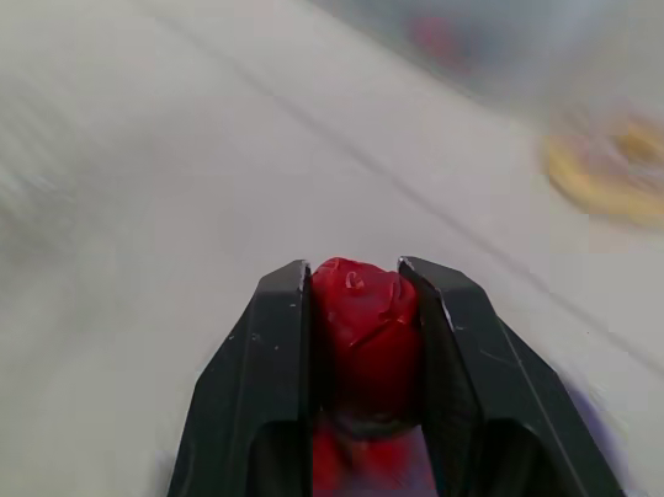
Looking at the red cherry located at x=362, y=321 and the spot at x=561, y=212, the camera sits closer to the red cherry located at x=362, y=321.
Of the spot at x=250, y=308 and the spot at x=588, y=133, the one nearer the lens is the spot at x=250, y=308.
The camera is separated from the spot at x=218, y=383 by 62 millimeters.
The range from the camera to the spot at x=269, y=362 is 63 millimeters.
Checking the spot at x=237, y=70 against the spot at x=332, y=393, the one with less depth is the spot at x=332, y=393.
